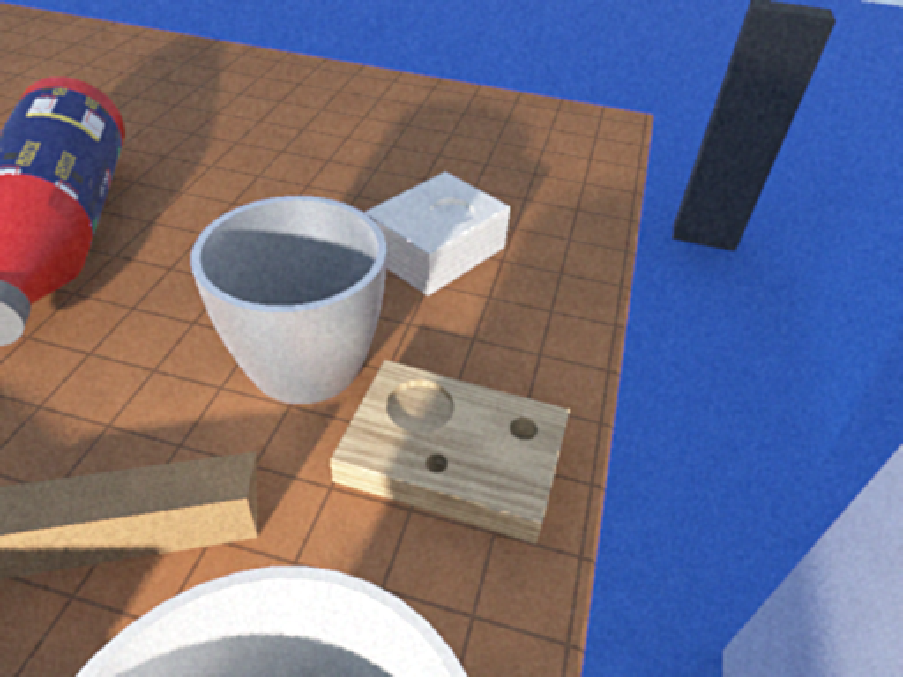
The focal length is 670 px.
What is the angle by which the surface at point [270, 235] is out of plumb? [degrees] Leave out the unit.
5
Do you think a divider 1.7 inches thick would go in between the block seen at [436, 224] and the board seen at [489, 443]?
Yep
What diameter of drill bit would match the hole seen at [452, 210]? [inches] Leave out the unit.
1.0
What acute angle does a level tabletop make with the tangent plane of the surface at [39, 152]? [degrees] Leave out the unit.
19
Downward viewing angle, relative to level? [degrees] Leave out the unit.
44
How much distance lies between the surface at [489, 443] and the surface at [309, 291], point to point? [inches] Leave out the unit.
4.9
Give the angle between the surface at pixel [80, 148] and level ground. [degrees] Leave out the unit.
51
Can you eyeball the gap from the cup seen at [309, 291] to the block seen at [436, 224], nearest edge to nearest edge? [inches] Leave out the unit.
1.7
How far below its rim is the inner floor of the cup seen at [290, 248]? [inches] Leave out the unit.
2.7
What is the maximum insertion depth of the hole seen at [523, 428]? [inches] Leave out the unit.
0.5
